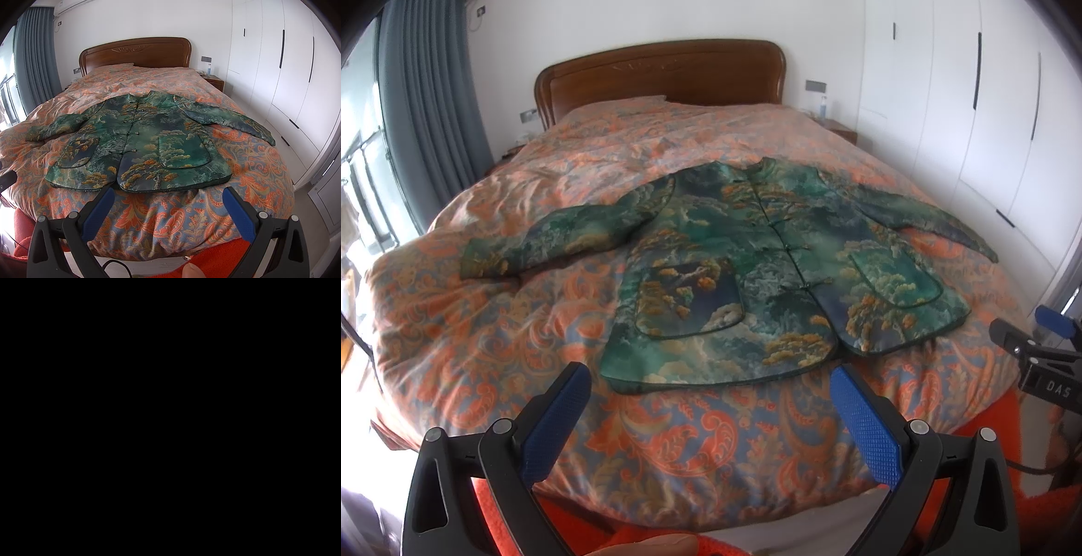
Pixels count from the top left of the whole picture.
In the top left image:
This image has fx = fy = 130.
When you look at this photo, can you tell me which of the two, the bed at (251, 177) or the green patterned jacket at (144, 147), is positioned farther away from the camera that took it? The green patterned jacket lies farther out.
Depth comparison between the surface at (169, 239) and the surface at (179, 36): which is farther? The surface at (179, 36) is further.
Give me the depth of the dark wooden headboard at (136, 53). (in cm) I'd estimate 169.6cm.
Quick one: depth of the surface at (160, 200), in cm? 28.2cm.
